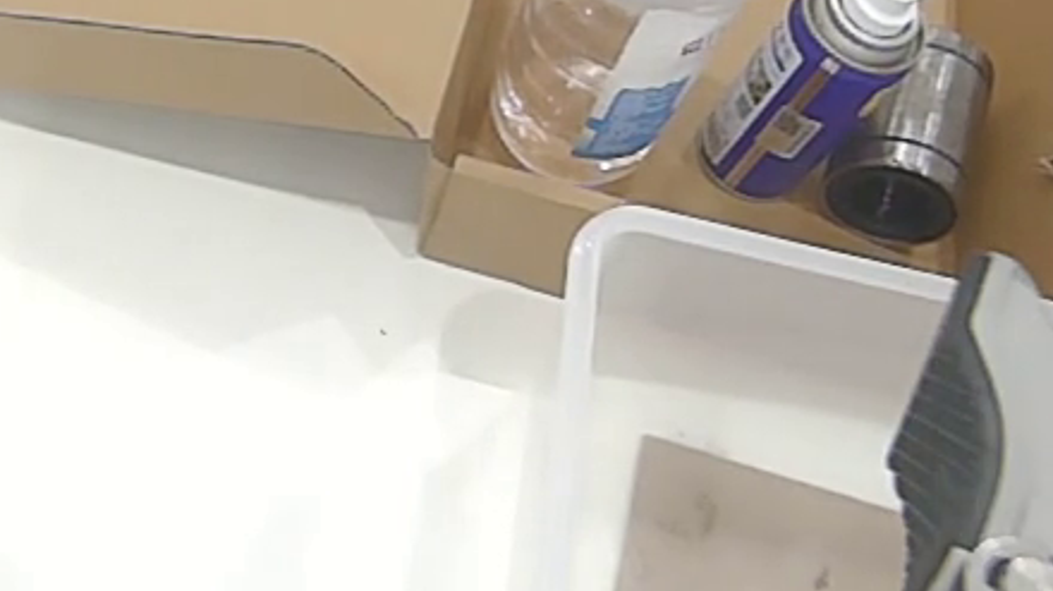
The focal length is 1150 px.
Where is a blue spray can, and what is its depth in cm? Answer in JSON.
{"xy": [843, 41], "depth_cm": 36.4}
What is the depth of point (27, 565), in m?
0.350
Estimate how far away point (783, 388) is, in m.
0.407
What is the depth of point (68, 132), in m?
0.420
